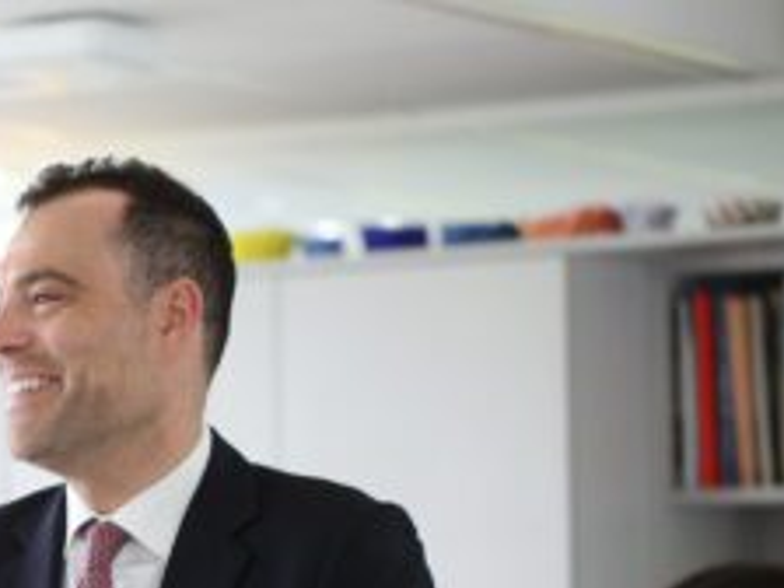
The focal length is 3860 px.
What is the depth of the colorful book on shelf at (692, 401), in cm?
760.9
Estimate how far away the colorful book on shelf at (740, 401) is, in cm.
753.9
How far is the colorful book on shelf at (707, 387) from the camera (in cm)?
757.4
